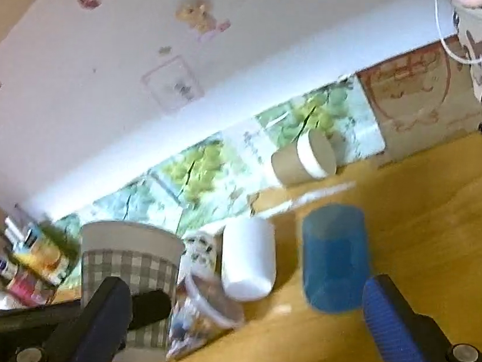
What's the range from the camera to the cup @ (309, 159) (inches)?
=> About 18.0 in
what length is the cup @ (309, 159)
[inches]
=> About 3.5 in
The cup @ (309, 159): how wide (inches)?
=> About 2.2 in
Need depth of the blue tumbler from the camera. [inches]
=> About 13.0 in
